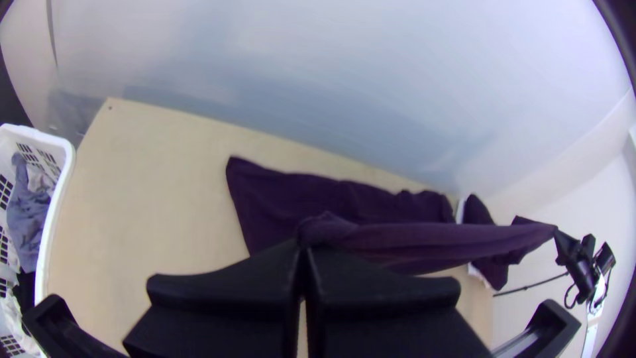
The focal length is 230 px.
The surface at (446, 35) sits 31.4 cm from the camera.
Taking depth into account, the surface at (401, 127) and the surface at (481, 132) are 28.4 cm apart.
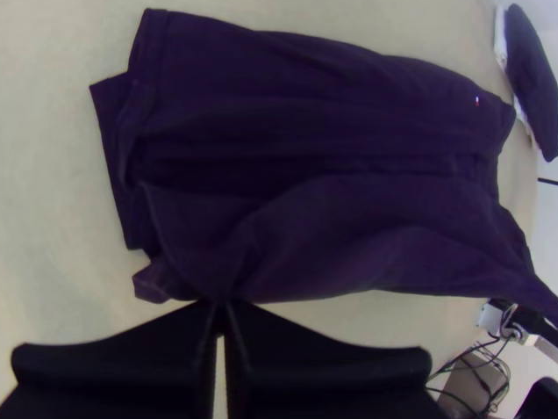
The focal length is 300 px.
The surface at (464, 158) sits 34.8 cm from the camera.
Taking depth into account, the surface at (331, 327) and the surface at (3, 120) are 37.8 cm apart.
